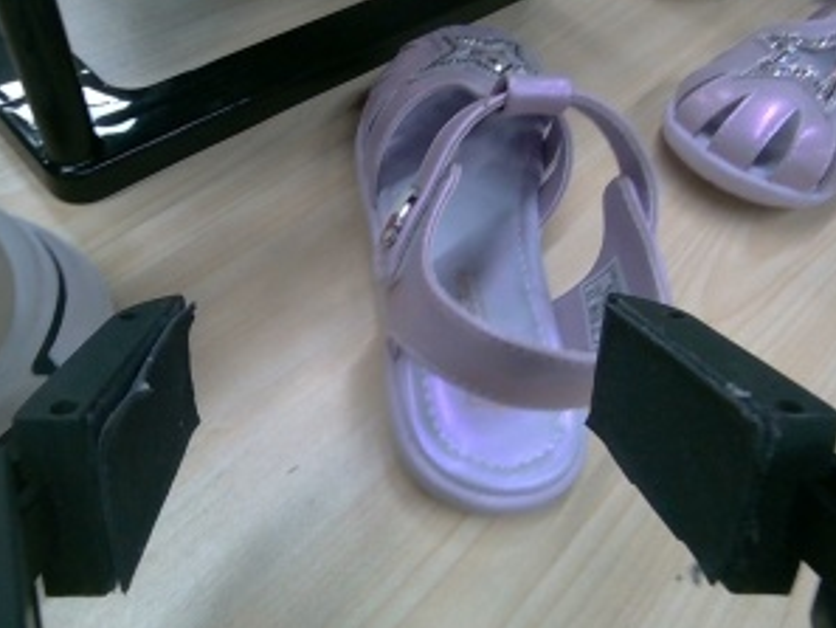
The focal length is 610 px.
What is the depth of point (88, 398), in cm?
6.9
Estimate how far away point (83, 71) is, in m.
0.227
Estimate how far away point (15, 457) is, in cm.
6.7
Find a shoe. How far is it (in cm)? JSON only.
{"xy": [460, 254], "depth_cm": 19.1}
